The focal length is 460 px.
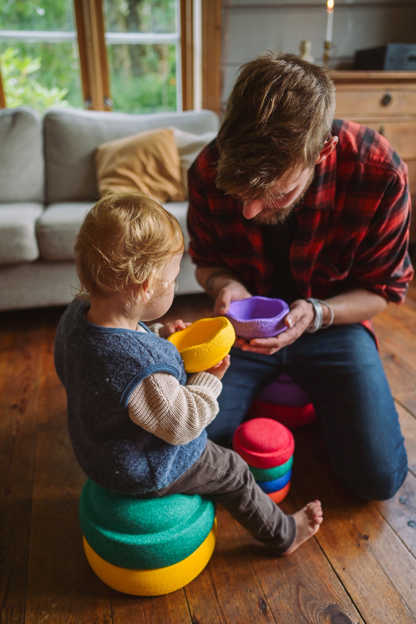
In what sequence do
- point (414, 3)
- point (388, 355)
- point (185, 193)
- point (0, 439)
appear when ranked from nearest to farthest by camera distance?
point (0, 439), point (388, 355), point (185, 193), point (414, 3)

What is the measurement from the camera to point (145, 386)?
29.7 inches

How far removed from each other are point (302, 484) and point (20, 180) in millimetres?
1958

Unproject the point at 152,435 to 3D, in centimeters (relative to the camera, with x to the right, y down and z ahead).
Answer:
(-10, 23, 85)

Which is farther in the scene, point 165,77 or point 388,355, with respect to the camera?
point 165,77

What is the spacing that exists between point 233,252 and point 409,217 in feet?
1.51

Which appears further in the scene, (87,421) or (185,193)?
(185,193)

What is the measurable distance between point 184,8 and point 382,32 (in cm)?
121

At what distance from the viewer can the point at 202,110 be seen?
2.70 meters

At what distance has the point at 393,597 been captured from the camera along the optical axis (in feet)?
2.96

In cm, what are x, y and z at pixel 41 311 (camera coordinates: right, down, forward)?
(-81, 0, 222)

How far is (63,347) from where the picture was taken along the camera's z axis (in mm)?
844

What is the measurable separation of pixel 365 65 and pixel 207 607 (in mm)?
2773

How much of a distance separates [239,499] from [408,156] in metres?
2.23

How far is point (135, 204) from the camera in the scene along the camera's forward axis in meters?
0.73

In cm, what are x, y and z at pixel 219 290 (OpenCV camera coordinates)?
(3, -6, 125)

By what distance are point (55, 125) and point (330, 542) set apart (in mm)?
2217

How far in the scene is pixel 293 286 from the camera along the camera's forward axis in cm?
127

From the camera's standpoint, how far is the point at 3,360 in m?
1.79

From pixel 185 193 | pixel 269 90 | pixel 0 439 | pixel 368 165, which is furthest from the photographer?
pixel 185 193

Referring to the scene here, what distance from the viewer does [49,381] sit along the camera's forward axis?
5.41 feet

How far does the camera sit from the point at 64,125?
7.59 feet

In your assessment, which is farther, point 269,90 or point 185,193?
point 185,193
